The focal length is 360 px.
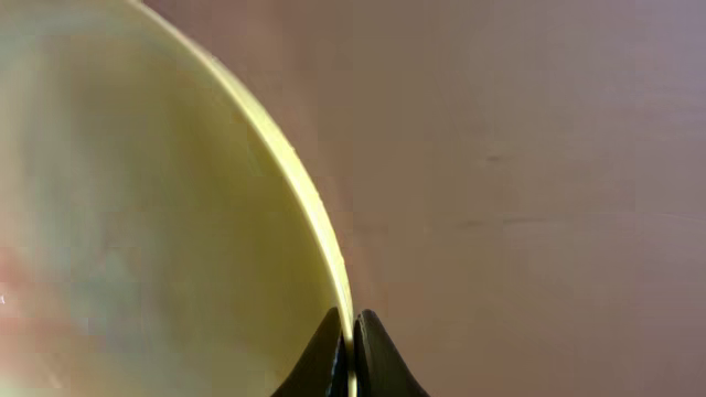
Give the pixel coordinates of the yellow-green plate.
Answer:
(145, 221)

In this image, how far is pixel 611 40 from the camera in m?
0.272

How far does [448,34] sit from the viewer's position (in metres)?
0.289

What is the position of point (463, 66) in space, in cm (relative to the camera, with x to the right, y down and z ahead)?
(9.3, -10.7, 29.2)

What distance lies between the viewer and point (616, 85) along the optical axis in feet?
0.908

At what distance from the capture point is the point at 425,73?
29.7 cm

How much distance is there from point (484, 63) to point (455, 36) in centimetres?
3.2

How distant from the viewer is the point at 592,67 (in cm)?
27.7

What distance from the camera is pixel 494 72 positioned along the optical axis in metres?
0.289

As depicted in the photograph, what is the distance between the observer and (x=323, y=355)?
0.220ft

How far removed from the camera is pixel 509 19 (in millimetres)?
281

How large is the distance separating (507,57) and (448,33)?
5.2 centimetres

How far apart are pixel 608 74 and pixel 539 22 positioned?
67 millimetres

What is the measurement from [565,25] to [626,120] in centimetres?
8.9

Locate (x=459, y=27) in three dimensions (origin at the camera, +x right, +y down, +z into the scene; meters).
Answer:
(0.089, -0.137, 0.287)
